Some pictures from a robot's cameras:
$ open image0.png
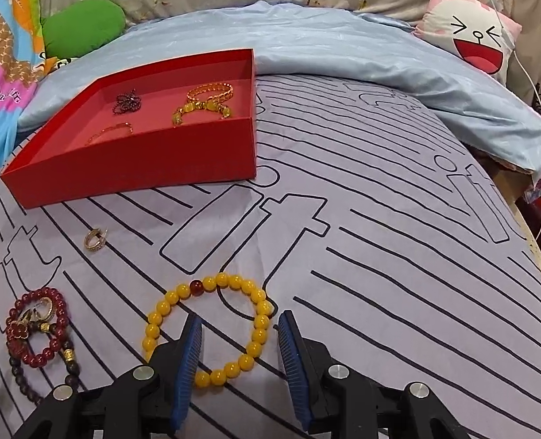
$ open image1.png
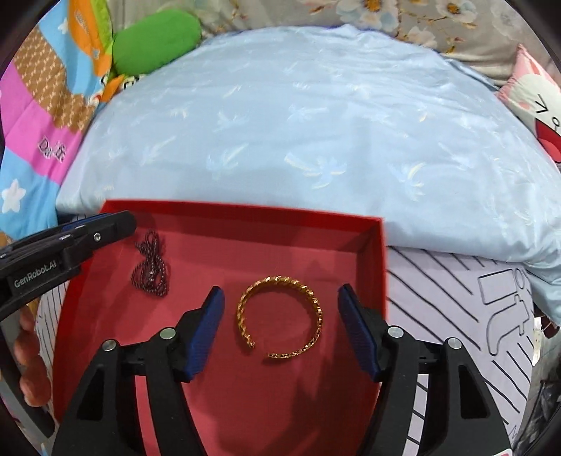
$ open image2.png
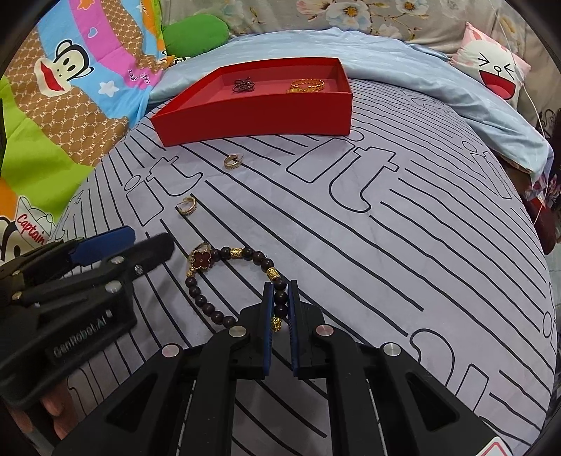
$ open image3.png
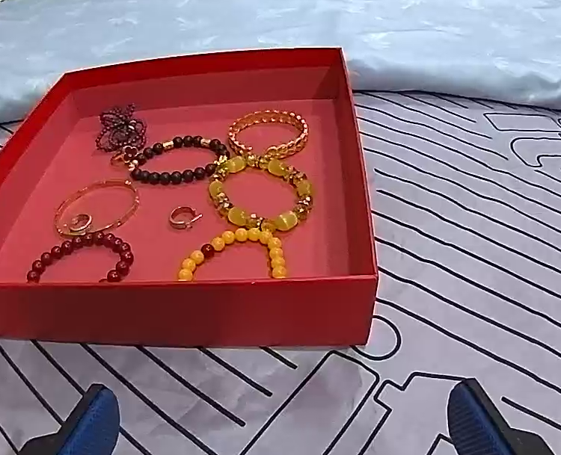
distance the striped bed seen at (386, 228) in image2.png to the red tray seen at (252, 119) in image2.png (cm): 17.1
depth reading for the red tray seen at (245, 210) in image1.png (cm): 14.0
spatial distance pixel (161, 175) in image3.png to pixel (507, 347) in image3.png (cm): 23.9
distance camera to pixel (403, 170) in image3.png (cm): 30.5
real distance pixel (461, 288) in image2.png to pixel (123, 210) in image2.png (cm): 31.7
